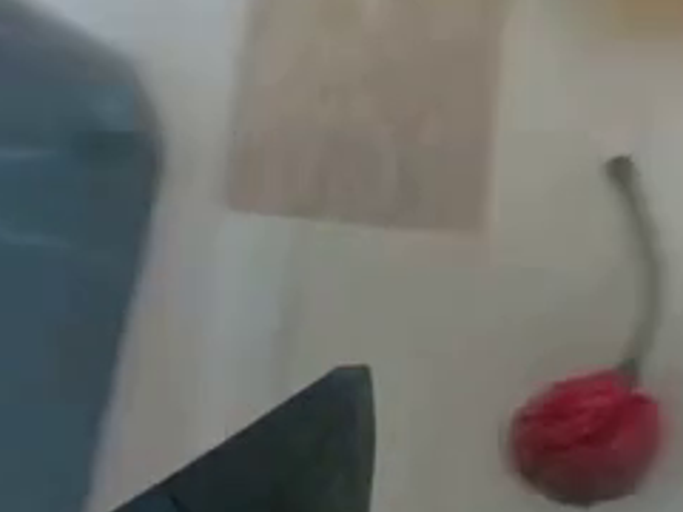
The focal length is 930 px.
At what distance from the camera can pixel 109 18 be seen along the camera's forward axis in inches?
6.79

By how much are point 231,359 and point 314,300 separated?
0.02 m

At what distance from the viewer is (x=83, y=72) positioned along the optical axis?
0.507 feet

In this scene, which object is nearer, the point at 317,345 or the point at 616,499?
the point at 616,499

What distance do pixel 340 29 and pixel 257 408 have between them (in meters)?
0.06

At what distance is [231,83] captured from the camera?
16.2 centimetres

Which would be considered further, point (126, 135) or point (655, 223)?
point (126, 135)

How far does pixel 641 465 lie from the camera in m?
0.13

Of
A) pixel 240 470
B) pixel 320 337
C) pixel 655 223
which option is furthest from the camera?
pixel 320 337

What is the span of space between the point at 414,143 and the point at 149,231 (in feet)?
0.16

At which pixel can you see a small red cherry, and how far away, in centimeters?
(584, 428), 12.4 centimeters

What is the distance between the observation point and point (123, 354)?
0.17 metres

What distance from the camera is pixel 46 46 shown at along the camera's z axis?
0.15 meters

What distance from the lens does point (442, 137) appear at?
146 millimetres

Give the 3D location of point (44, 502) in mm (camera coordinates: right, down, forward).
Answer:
(-46, 39, 157)

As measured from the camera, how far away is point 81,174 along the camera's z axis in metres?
0.15

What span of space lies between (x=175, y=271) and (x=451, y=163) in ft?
0.17

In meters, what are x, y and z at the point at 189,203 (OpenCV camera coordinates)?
(-0.025, -0.009, 0.164)
